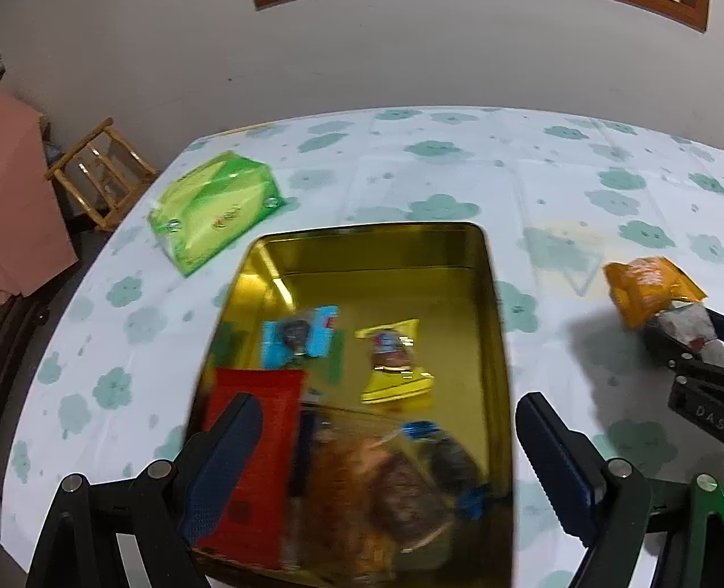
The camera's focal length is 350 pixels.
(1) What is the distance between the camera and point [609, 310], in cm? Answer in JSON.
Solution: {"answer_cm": 22.0}
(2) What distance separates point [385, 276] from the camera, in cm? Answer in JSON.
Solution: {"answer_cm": 27.6}
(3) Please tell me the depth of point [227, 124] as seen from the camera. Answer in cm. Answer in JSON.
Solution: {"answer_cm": 119.5}
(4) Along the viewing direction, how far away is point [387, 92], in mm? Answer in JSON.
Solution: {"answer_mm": 1026}
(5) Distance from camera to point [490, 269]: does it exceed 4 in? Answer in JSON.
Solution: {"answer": true}
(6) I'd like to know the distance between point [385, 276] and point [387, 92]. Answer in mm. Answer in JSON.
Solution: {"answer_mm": 1001}
